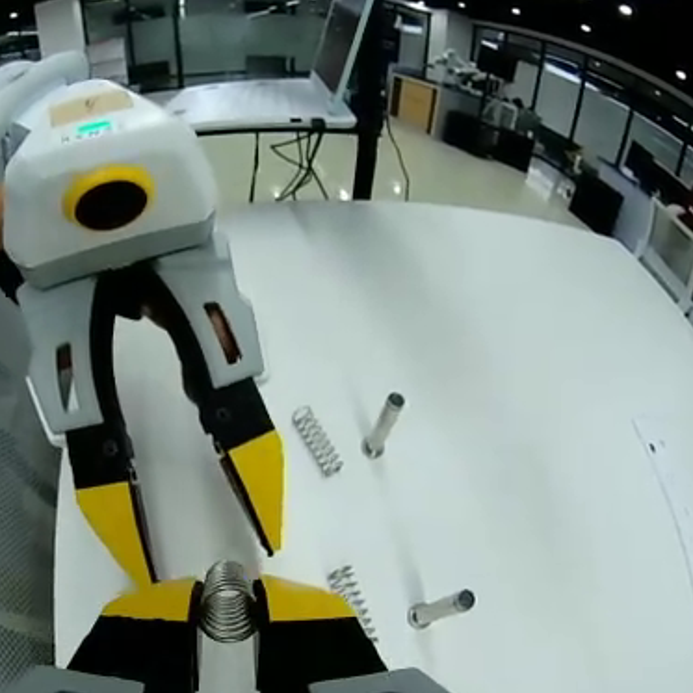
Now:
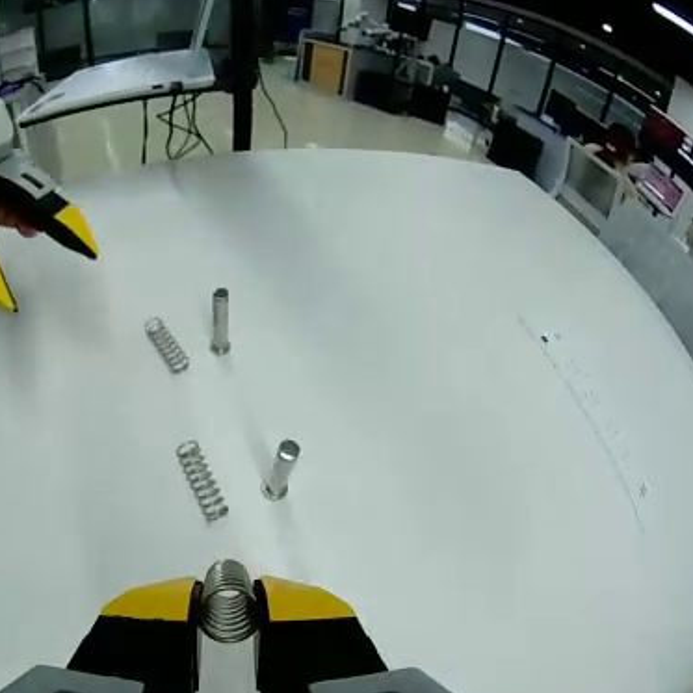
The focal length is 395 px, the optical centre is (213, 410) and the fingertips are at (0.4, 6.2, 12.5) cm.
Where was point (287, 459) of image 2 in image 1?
[460, 609]
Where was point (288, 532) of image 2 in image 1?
[425, 657]
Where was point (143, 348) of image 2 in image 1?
[291, 440]
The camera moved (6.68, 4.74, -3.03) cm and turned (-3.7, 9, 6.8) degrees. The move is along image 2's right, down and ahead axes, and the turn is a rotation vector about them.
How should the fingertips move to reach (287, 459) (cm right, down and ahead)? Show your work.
In image 1: (460, 609)
Lens distortion: too large to triangulate
Estimated depth ≈ 19.8 cm
Right of the camera = (x - centre x) * depth / focal length = (287 - 213) * 19.8 / 395 = 3.7 cm
Down from the camera = (y - centre y) * depth / focal length = (459 - 410) * 19.8 / 395 = 2.5 cm
From the fingertips = (right, down, depth) - fingertips = (3.7, 2.5, 19.8) - (0.4, 6.2, 12.5) = (3.3, -3.7, 7.3) cm
Between the fingers? no
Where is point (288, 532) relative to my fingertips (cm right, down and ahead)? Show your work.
In image 1: (425, 657)
Lens distortion: too large to triangulate
Estimated depth ≈ 23.0 cm
Right of the camera ≈ 4.6 cm
Down from the camera ≈ 7.5 cm
From the fingertips = (right, down, depth) - fingertips = (4.6, 7.5, 23.0) - (0.4, 6.2, 12.5) = (4.2, 1.3, 10.5) cm
Between the fingers? no
